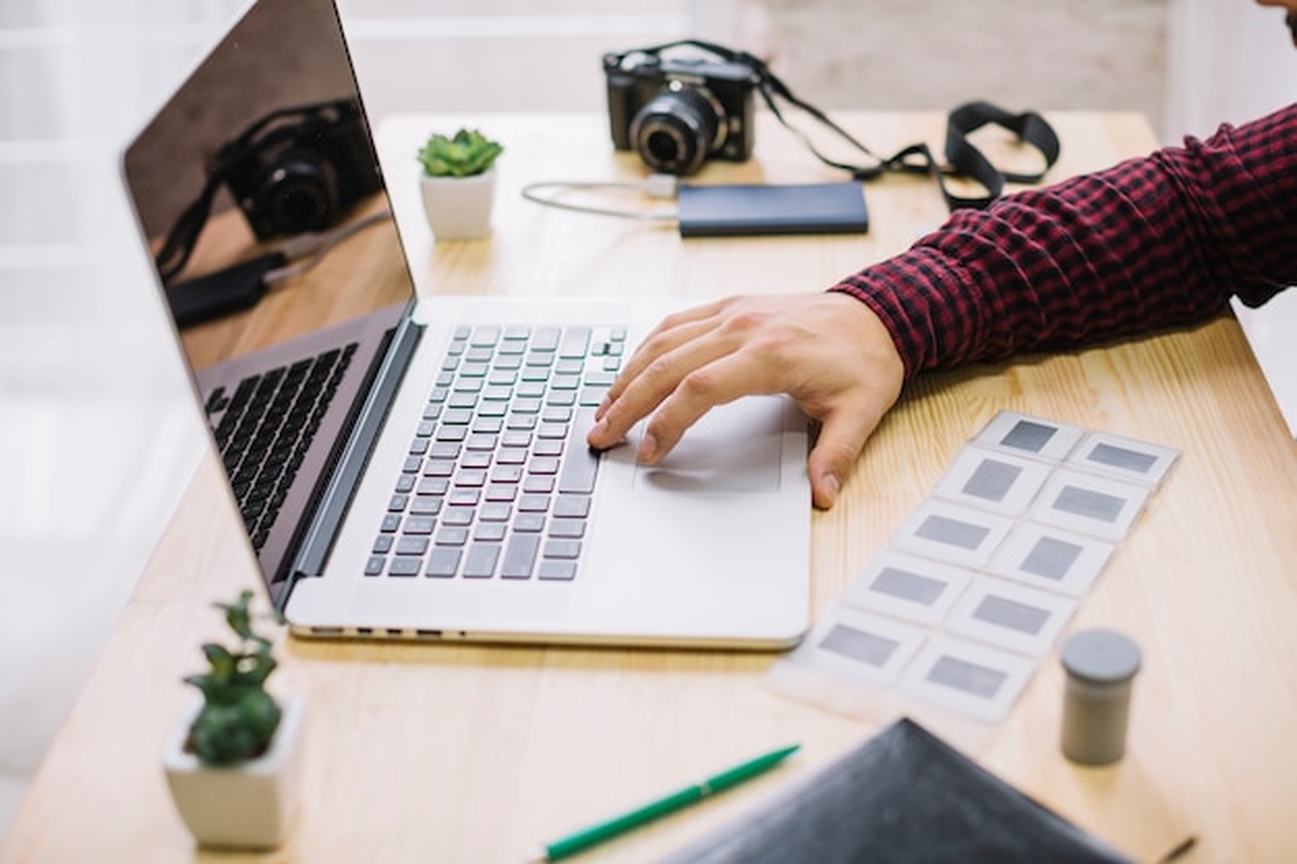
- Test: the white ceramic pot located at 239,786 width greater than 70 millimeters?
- No
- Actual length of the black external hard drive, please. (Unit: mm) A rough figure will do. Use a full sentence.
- The true length of the black external hard drive, not its pixel size, is 126 millimeters.
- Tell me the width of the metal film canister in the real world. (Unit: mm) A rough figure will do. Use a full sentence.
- The breadth of the metal film canister is about 30 millimeters.
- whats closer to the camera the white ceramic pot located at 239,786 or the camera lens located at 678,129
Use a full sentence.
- Out of the white ceramic pot located at 239,786 and the camera lens located at 678,129, closest to the camera is the white ceramic pot.
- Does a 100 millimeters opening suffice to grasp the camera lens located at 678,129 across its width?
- Yes
